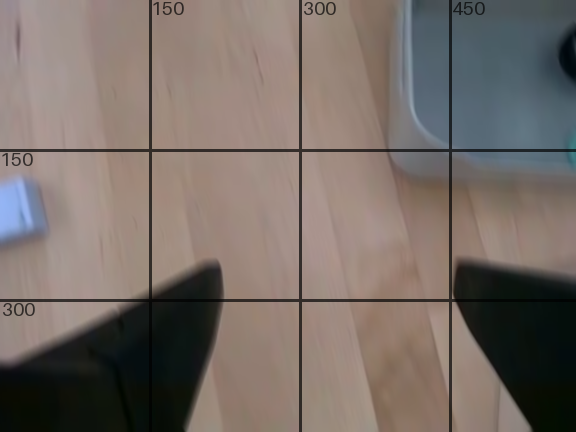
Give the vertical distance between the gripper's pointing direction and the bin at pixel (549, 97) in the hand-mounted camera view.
38 mm up
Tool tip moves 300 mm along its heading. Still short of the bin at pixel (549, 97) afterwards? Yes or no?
No
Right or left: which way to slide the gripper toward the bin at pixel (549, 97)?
Right
